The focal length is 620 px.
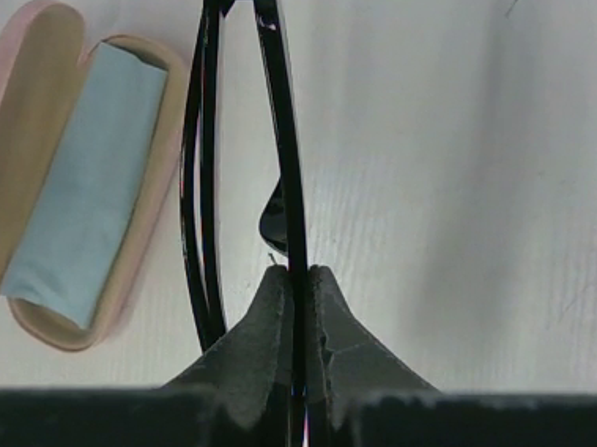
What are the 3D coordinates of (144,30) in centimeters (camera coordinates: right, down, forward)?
(-7.7, -9.7, 30.7)

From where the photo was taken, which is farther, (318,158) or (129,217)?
(129,217)

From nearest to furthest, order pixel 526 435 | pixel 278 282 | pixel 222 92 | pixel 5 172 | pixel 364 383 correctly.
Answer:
pixel 526 435
pixel 364 383
pixel 278 282
pixel 5 172
pixel 222 92

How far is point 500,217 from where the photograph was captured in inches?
9.87

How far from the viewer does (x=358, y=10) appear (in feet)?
0.882

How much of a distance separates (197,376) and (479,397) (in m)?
0.055

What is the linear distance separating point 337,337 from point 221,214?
0.666ft

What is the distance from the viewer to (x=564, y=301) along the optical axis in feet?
0.797

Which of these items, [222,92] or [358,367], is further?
[222,92]

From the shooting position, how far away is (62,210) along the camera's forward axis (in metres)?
0.322

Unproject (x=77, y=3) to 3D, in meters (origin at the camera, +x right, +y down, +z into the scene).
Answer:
(-0.116, -0.115, 0.321)

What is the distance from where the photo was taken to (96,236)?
0.318 m

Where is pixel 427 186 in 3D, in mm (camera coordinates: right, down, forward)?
(55, -16, 261)

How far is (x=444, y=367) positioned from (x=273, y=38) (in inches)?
7.52

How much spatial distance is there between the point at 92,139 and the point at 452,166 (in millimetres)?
178

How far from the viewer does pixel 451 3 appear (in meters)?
0.255

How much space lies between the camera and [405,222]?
264 mm

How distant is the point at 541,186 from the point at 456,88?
5.3cm

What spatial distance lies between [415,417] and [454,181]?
23.2 cm

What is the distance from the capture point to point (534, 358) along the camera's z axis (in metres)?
0.247

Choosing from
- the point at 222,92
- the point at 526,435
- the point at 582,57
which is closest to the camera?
the point at 526,435

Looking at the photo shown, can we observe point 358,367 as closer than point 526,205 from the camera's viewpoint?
Yes

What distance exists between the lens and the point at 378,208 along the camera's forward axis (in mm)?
268
